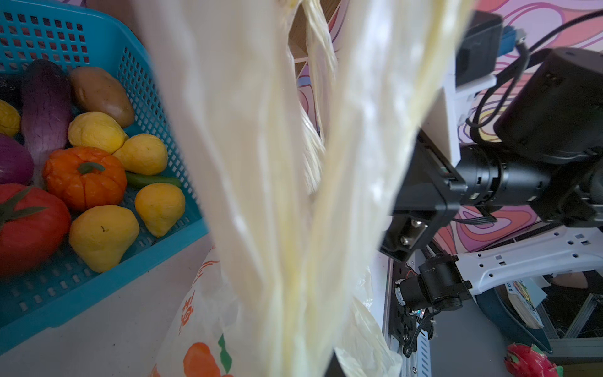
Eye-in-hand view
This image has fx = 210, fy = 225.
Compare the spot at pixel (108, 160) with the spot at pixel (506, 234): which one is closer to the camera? The spot at pixel (108, 160).
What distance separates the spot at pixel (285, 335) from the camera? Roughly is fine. About 3in.
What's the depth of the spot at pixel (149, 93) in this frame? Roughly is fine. About 13in.
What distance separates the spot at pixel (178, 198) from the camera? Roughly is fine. About 11in.
